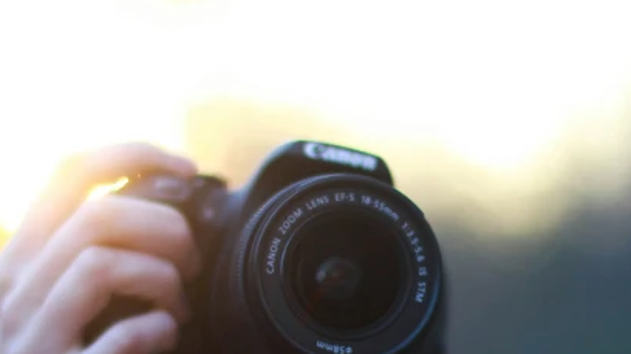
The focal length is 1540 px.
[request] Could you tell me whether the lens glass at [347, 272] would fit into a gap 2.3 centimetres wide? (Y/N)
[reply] N
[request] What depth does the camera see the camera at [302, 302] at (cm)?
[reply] Depth: 51.9 centimetres.
